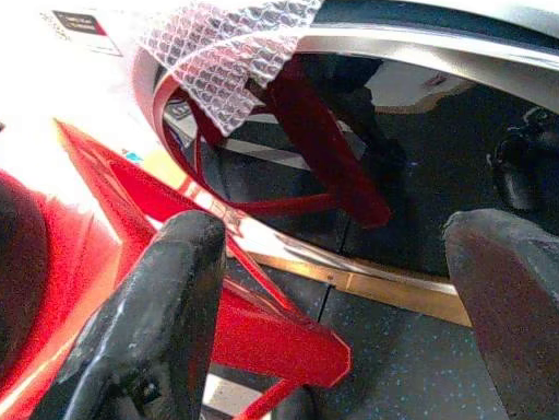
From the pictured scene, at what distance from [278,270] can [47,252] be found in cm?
49.9

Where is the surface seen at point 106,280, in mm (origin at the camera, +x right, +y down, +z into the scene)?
(-129, 52, 321)

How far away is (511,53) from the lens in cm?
19.6

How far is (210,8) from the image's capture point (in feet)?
0.81

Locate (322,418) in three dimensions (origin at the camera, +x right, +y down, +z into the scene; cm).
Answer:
(6.5, 31.6, 66.2)

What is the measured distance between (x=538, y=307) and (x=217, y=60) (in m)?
0.25

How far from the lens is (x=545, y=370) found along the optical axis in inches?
2.70

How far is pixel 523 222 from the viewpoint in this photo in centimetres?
8.4

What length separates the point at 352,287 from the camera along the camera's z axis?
28.66 inches

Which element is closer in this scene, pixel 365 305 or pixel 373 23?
pixel 373 23

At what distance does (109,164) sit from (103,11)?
0.19 m

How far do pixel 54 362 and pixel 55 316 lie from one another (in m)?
0.04

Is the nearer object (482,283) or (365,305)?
(482,283)

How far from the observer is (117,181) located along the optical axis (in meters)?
0.43

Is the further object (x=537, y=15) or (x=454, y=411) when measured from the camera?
(x=454, y=411)

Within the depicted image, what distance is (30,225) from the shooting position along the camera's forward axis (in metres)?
0.34

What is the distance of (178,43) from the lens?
0.953ft

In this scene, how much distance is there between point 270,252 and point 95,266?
493 mm

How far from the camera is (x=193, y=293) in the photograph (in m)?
0.07

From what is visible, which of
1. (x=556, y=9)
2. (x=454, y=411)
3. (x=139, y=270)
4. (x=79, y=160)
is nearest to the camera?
(x=139, y=270)

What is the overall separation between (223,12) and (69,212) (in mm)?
220

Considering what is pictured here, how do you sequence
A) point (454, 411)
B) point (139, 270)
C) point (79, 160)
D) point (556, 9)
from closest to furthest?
point (139, 270) < point (556, 9) < point (79, 160) < point (454, 411)

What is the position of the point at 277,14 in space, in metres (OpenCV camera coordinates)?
(-0.001, -0.101, 0.229)
